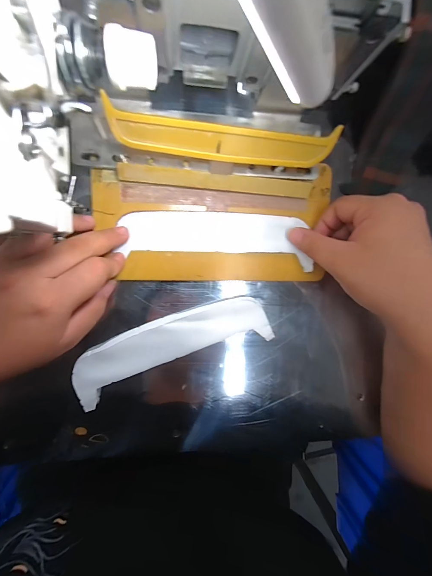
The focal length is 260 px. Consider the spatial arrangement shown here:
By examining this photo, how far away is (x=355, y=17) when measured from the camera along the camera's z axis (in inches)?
6.17

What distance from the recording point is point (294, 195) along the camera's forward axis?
25.9cm

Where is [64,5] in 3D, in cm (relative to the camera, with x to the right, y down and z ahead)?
(-7.7, -14.4, 13.4)

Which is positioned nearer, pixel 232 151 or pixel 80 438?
pixel 232 151

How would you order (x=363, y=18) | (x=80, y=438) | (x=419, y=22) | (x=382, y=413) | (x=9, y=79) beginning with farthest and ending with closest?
(x=80, y=438) → (x=382, y=413) → (x=419, y=22) → (x=363, y=18) → (x=9, y=79)

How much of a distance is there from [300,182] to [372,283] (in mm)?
117

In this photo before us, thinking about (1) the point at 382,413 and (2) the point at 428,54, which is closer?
(2) the point at 428,54

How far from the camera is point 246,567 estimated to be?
320 mm

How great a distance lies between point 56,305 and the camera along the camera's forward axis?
0.187 meters

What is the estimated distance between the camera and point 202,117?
237 mm

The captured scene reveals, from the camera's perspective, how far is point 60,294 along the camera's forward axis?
0.620 feet

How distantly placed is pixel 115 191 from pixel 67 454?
30.8cm

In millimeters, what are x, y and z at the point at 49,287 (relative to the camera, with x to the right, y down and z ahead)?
(-117, -1, 187)

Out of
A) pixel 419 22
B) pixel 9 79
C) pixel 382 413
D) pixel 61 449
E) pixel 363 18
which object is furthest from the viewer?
pixel 61 449

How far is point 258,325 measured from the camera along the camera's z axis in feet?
0.882

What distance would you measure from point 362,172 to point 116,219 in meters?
0.250

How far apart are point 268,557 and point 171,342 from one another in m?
0.300

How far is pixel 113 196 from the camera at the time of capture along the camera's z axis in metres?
0.238

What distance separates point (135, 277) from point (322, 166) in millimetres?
212

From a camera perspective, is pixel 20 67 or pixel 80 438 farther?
pixel 80 438

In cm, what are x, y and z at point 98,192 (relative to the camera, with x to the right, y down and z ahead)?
(-10.5, -8.6, 23.6)

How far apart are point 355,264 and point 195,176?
156 millimetres

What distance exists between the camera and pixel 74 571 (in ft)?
0.938
